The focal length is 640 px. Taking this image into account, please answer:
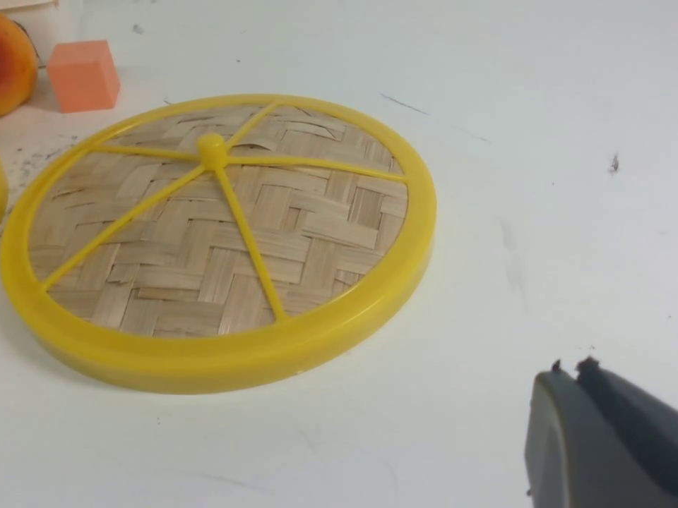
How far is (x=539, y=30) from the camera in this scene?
485 millimetres

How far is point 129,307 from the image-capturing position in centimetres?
27.0

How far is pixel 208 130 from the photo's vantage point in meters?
0.360

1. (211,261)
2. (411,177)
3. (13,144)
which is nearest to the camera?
(211,261)

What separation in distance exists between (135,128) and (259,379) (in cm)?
19.8

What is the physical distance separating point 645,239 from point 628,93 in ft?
0.454

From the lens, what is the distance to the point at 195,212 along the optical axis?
11.92 inches

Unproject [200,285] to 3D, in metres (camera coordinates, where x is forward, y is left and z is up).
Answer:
(0.275, 0.060, -0.014)

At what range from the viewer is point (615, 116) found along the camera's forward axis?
0.399 meters

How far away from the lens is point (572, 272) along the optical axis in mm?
308

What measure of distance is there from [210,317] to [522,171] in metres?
0.199

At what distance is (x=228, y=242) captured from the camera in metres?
0.289

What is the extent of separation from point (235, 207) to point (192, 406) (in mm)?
96

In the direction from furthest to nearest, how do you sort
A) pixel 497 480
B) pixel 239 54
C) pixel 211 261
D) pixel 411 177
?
pixel 239 54 > pixel 411 177 > pixel 211 261 > pixel 497 480

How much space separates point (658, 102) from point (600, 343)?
205mm

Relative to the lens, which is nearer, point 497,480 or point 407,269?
point 497,480

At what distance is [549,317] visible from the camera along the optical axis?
28.9cm

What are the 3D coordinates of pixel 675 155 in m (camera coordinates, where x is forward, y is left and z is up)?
(0.369, -0.188, 0.055)

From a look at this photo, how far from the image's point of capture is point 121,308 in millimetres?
271

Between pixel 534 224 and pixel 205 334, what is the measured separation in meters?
0.177

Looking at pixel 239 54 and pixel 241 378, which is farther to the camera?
pixel 239 54

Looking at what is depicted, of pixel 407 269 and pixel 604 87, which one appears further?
pixel 604 87

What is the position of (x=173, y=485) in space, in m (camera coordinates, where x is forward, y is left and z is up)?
(0.237, 0.062, -0.087)
